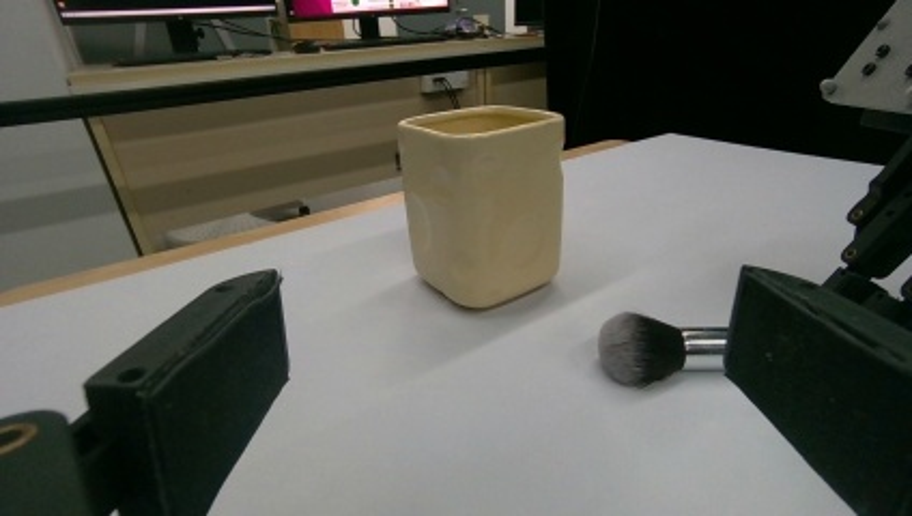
The cup: how wide? (in millimetres)
=> 97 millimeters
Which is the more distant of the brush and the cup?
=> the cup
